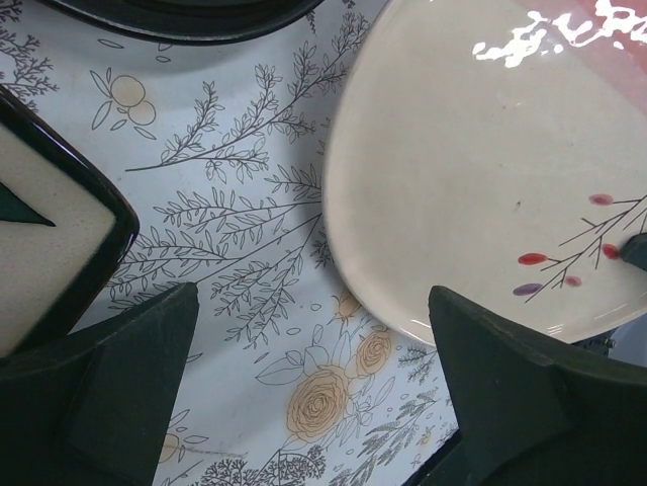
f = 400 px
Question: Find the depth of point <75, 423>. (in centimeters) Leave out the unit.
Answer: 7.6

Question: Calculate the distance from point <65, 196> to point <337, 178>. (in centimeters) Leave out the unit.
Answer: 9.3

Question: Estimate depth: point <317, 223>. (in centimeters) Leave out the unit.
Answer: 18.1

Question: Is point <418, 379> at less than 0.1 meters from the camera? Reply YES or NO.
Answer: NO

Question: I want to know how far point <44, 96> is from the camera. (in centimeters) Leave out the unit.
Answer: 11.4

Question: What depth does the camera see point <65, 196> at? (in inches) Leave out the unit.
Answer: 3.6

